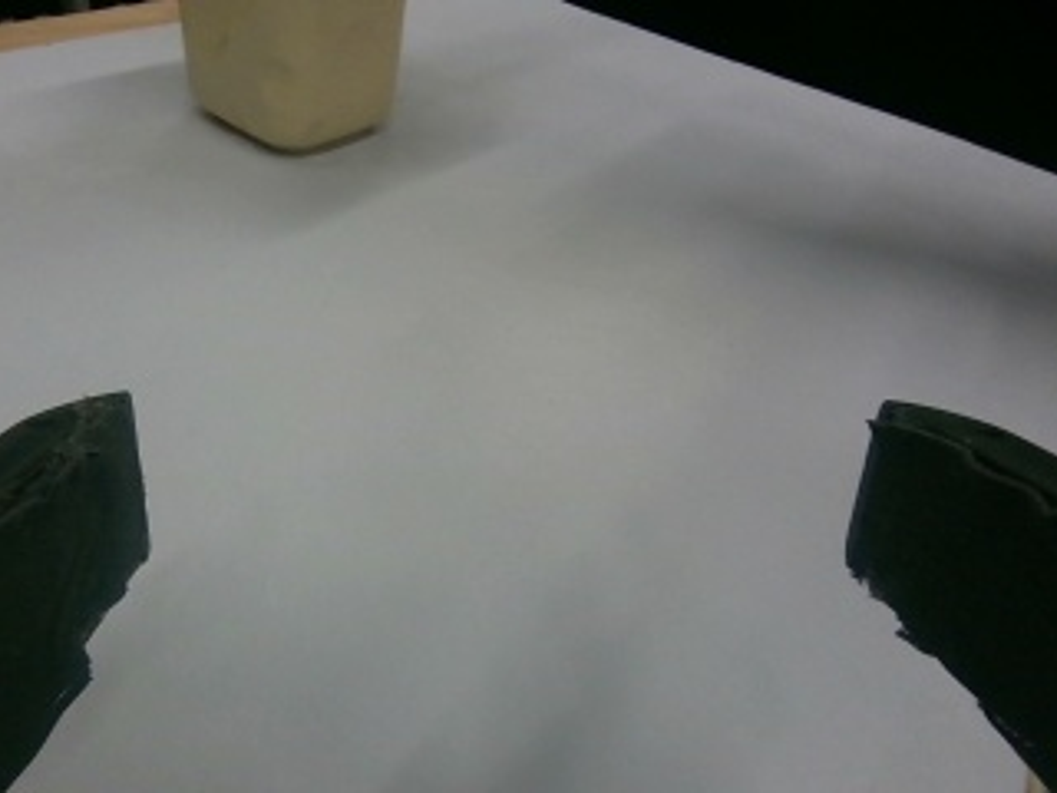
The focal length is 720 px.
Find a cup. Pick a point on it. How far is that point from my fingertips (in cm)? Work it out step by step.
Where the fingertips would meet: at (490, 444), depth ≈ 11.4 cm
Cup: at (292, 77), depth ≈ 30.7 cm
Ahead = object depth − fingertip depth = 30.7 − 11.4 = 19.3 cm
Right of the fingertips ≈ -6.9 cm
Down from the fingertips ≈ -14.5 cm
Total distance = √(ahead² + right² + down²) = √(19.3² + (-6.9)² + (-14.5)²) = 25.1 cm
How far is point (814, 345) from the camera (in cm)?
28.1
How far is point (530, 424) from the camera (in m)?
0.228
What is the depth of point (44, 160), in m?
0.304
